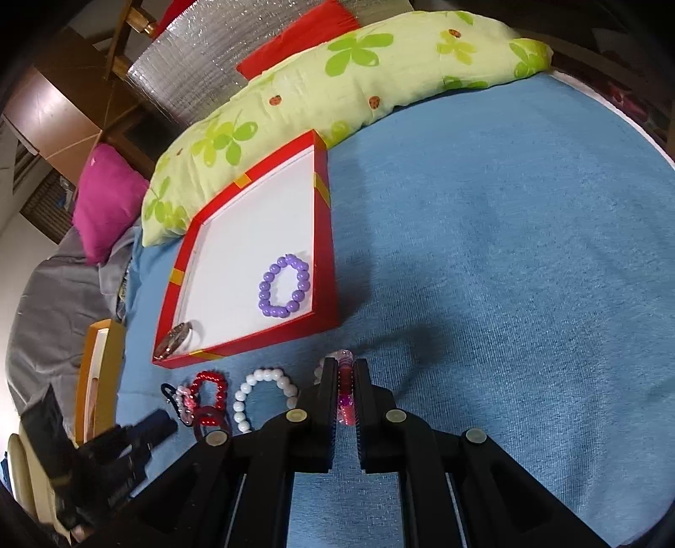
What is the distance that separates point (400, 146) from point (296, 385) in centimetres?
25.2

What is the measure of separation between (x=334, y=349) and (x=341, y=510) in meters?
0.112

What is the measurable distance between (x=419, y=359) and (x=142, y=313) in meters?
0.568

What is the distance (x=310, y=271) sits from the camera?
0.213 meters

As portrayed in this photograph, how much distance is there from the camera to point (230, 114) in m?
0.313

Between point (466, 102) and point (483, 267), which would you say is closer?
point (483, 267)

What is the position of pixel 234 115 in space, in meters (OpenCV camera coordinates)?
(-0.171, -0.288, 0.309)

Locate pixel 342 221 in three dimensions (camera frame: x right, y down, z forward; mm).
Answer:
(0, -68, 228)

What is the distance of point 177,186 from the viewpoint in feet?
1.210

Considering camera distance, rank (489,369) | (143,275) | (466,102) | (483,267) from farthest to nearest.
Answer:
1. (143,275)
2. (466,102)
3. (483,267)
4. (489,369)

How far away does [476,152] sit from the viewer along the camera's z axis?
0.190 m

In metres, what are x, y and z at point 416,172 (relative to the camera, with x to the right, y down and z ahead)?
(0.068, -0.115, 0.213)

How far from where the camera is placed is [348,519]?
4.66 inches

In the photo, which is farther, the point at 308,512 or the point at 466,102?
the point at 466,102

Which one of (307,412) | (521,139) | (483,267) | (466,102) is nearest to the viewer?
(307,412)

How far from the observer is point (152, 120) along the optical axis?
25.39 inches

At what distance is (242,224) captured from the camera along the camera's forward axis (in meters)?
0.312

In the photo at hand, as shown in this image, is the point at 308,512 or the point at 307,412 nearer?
the point at 307,412

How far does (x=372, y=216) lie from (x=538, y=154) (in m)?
0.172

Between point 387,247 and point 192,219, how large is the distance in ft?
1.216

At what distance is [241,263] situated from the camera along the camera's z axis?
0.274m

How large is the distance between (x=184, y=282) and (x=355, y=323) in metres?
0.304

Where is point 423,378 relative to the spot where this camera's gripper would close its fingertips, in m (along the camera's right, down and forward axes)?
(0.045, 0.010, 0.008)

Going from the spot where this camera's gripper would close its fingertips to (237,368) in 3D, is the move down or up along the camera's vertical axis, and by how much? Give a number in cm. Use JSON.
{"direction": "down", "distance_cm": 2.8}

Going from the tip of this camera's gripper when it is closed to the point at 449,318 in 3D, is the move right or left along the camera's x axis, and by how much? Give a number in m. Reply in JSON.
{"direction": "right", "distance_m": 0.063}

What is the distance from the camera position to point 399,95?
0.819ft

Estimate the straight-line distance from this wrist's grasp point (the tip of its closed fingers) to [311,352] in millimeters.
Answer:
59
